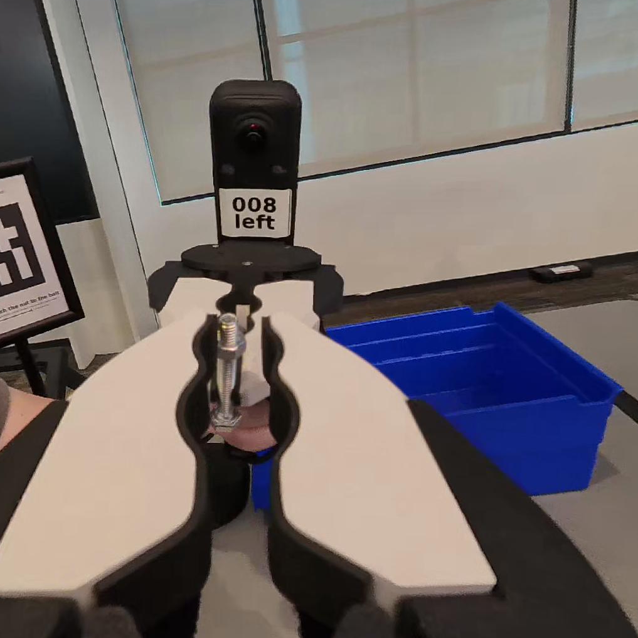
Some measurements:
<question>How far is pixel (452, 118) located from pixel (66, 7) (m)?</question>
<answer>2.04</answer>
<question>How far apart, point to point, are pixel (309, 584) and pixel (584, 79) (m)?</question>
<answer>3.43</answer>
<question>Is the camera more than 1 m away from pixel (66, 7)? (yes/no)</question>
<answer>Yes.</answer>
<question>Looking at this photo, would you say pixel (0, 36) is nearer to the camera than pixel (552, 115)? (yes/no)</question>
<answer>Yes.</answer>
<question>Roughly how far is pixel (393, 595) from pixel (0, 36) in the actual scene (m)?</question>
<answer>1.59</answer>
